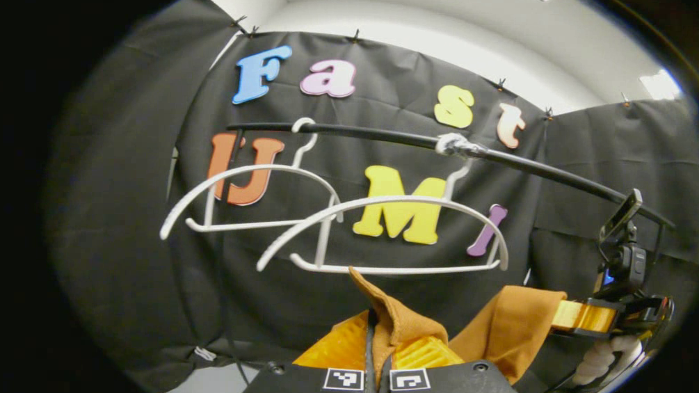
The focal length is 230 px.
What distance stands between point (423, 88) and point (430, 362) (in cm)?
96.9

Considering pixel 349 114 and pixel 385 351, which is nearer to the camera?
pixel 385 351

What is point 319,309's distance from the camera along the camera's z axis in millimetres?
794

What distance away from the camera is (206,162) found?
743 millimetres

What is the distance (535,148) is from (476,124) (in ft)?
1.092

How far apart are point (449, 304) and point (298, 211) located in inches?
32.66

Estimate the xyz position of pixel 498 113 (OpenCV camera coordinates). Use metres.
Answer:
(0.652, -0.452, 0.779)

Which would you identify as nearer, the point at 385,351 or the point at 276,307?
the point at 385,351

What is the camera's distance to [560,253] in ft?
1.861

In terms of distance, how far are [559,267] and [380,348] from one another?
986 millimetres

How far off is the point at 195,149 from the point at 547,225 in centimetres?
151.0

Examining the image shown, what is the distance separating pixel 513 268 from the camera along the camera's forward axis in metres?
0.729

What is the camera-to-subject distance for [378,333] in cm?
9.2

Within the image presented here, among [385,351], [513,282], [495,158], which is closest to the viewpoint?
[385,351]

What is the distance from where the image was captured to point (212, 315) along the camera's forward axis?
0.757m

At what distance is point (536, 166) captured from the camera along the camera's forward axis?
18.1 centimetres

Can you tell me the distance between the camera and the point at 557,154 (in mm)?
672

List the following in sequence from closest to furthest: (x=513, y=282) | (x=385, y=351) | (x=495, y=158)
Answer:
1. (x=385, y=351)
2. (x=495, y=158)
3. (x=513, y=282)

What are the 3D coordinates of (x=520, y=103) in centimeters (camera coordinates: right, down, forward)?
(81.4, -55.3, 76.8)

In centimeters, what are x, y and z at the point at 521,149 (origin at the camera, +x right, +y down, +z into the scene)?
(76.8, -26.8, 76.9)

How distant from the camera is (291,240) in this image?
0.780 m

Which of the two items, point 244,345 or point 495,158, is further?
point 244,345

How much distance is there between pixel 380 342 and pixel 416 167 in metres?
0.779
